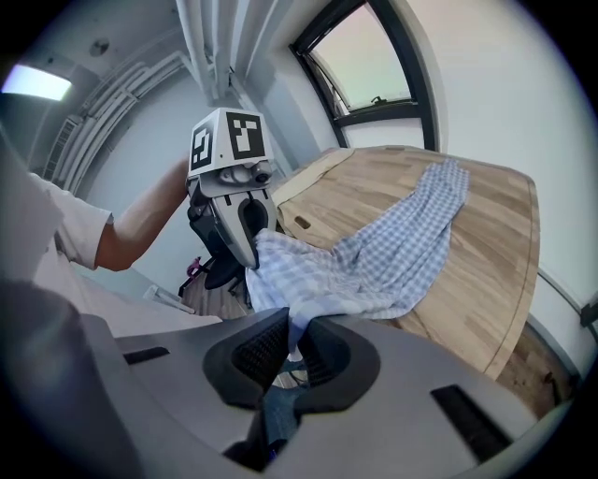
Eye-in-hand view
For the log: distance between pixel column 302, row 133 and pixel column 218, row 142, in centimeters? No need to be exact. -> 158 centimeters
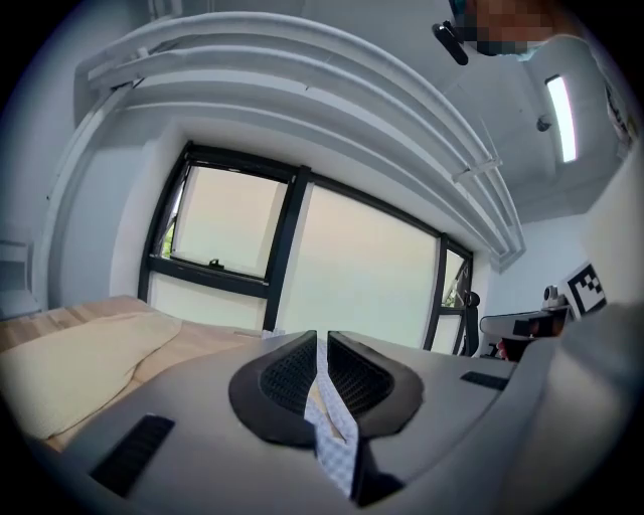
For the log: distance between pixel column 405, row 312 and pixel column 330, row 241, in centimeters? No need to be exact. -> 105 centimeters
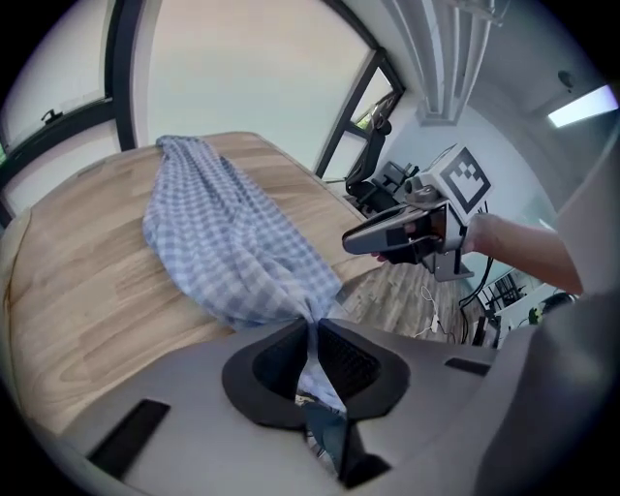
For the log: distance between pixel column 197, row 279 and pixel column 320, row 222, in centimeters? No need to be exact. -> 26 centimeters
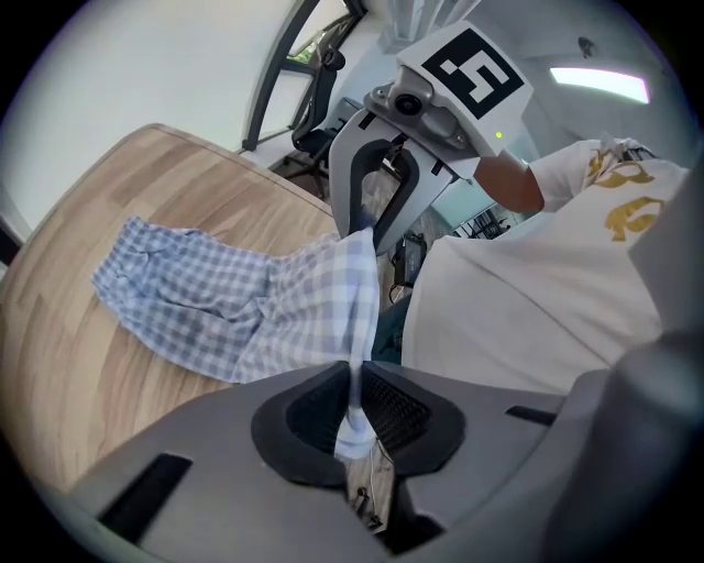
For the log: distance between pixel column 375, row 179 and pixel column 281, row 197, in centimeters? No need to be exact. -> 259 centimeters
